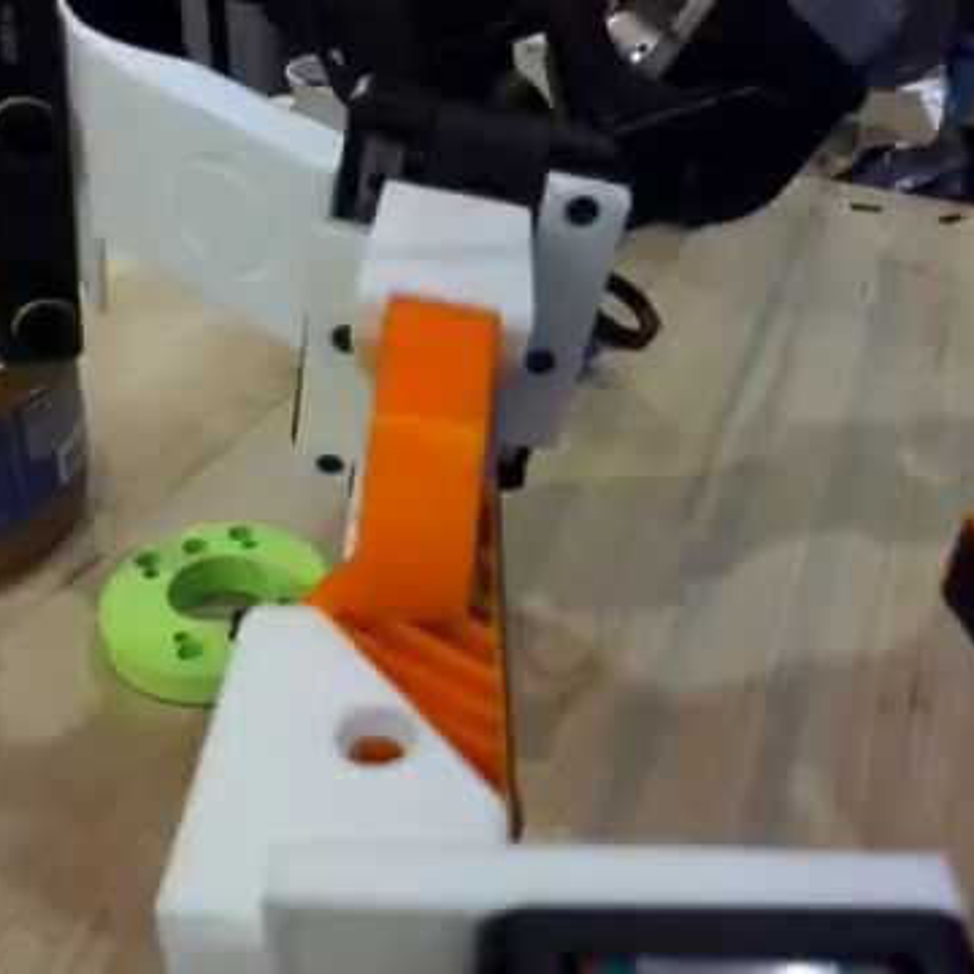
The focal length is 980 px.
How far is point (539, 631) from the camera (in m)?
0.41
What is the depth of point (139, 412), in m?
0.53
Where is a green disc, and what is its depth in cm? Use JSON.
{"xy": [220, 569], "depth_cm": 40.5}
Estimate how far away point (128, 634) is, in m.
0.37
